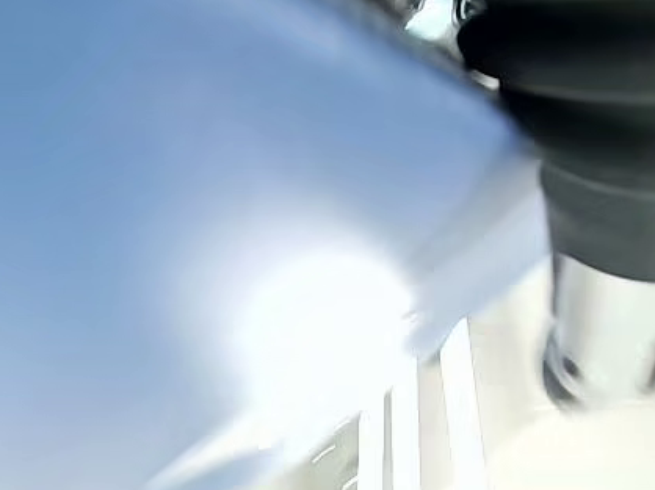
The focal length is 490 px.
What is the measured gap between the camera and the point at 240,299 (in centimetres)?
8.9

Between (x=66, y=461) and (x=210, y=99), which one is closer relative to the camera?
(x=210, y=99)

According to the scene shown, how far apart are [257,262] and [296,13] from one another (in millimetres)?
38

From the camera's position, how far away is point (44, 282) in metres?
0.078

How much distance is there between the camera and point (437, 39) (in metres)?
0.082

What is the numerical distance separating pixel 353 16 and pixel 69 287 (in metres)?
0.059

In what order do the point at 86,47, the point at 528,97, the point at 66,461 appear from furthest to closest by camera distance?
1. the point at 66,461
2. the point at 528,97
3. the point at 86,47

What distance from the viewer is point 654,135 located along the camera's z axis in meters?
0.088

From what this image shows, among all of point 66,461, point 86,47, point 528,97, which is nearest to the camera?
point 86,47

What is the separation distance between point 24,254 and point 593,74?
0.275ft

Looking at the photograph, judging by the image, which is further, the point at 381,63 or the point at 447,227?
the point at 447,227

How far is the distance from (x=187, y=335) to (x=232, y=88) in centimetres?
4.6

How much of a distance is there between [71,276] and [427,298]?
0.079 m

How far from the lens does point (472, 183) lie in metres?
0.095

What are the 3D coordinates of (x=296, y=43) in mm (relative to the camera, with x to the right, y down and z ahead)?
(-4, -28, 68)

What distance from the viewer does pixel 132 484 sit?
0.121m

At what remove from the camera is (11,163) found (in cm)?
6.3

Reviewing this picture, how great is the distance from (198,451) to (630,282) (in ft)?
0.434

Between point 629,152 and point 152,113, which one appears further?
point 629,152

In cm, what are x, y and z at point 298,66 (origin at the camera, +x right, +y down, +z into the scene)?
(-0.4, -2.6, 7.0)

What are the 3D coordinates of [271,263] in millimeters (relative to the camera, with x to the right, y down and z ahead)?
(-9, 3, 84)

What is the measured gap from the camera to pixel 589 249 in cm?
14.3

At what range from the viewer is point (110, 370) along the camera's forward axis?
88mm
